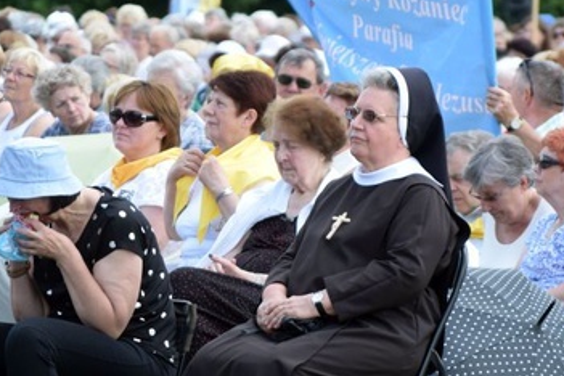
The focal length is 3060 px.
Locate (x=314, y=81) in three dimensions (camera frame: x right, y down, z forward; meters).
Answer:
(0.18, -0.59, 16.81)

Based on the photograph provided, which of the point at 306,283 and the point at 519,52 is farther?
the point at 519,52

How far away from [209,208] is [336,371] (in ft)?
11.3

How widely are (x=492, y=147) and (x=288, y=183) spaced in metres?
0.89

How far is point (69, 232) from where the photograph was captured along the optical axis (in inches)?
445

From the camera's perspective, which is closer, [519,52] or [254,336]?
[254,336]

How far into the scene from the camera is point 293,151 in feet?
41.8

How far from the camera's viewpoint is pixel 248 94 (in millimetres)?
14404

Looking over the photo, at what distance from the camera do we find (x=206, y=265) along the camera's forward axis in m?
13.1

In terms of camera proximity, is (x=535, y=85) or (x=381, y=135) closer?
(x=381, y=135)

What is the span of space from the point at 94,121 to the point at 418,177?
671 cm

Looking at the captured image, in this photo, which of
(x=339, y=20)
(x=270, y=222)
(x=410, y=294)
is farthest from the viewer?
(x=339, y=20)

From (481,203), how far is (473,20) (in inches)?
102

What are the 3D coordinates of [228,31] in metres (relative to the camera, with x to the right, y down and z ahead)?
(-0.48, -1.43, 27.88)

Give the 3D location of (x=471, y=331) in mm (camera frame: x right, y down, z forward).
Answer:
(728, 552, 11765)

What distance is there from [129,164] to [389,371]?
4050 mm

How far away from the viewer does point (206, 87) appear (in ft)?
65.1

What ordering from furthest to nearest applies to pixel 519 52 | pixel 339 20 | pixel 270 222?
pixel 519 52, pixel 339 20, pixel 270 222

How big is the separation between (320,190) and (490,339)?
3.52ft

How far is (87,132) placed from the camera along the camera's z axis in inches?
685

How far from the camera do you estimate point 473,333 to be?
11759 mm

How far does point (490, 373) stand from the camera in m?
11.6

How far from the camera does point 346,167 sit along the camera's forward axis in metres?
13.7
